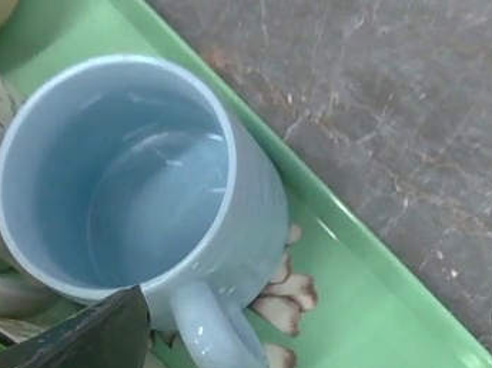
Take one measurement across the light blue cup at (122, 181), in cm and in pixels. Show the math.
Actual size ≈ 14.5 cm
Edges: (17, 118), (316, 298)
Size in the image = √((316 − 17)² + (298 − 118)²) = 349 px
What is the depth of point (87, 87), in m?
0.24
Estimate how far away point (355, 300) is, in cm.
28.6
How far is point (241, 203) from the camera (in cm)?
22.1
